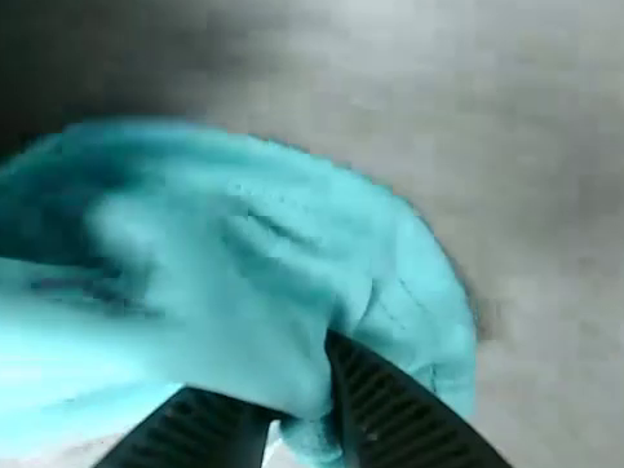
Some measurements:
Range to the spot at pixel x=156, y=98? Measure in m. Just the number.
0.12

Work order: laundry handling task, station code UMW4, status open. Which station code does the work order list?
The work order lists station code UMW4.

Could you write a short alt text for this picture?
Black gripper fingers at a bunched teal cloth over a plain, blurry background.

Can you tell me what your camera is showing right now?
A blurry close-up shows a bunched piece of teal fabric at the black ridged fingers of my gripper, with a plain greyish surface behind it.

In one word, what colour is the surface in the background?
Grey.

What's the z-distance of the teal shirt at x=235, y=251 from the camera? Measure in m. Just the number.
0.12

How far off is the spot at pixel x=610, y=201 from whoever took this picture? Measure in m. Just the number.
0.12

